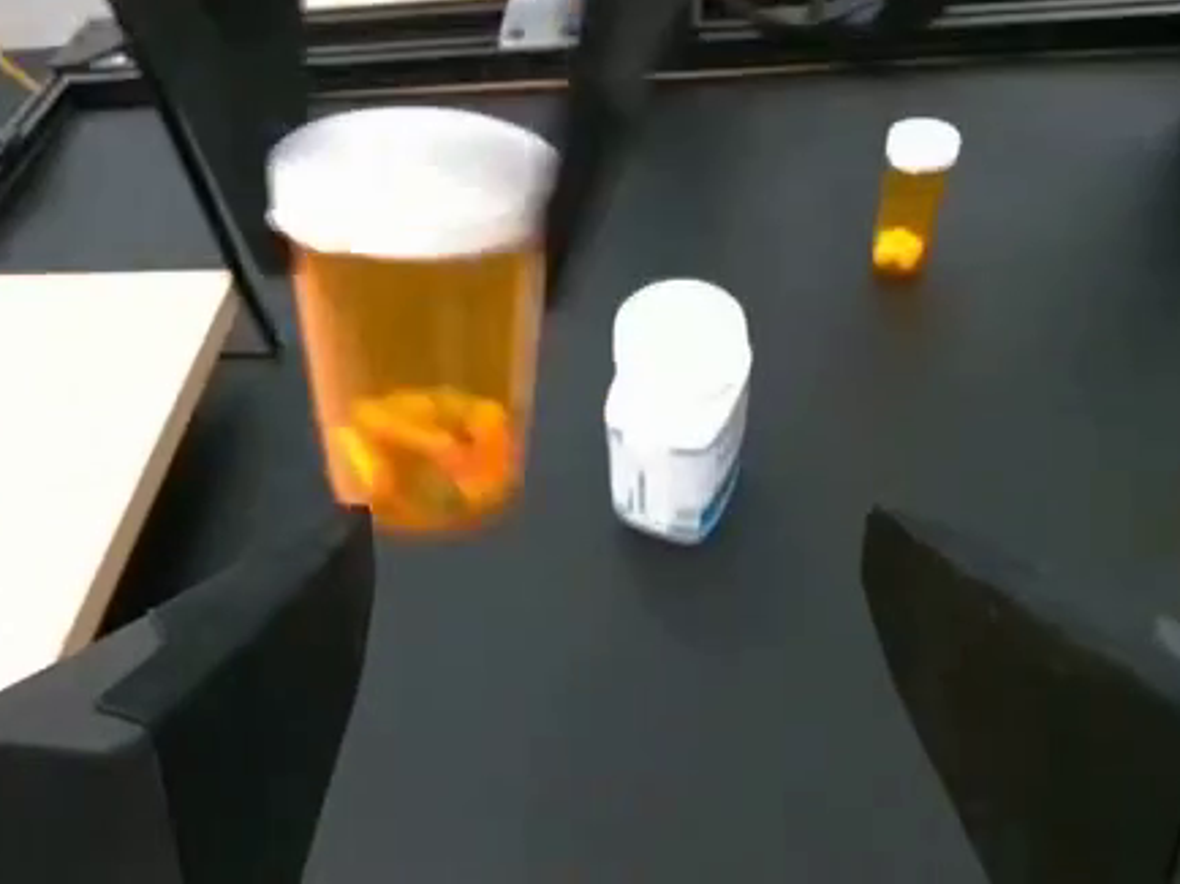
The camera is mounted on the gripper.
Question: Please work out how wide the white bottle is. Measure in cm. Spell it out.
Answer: Four centimetres

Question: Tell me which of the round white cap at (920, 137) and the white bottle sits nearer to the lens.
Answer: The white bottle

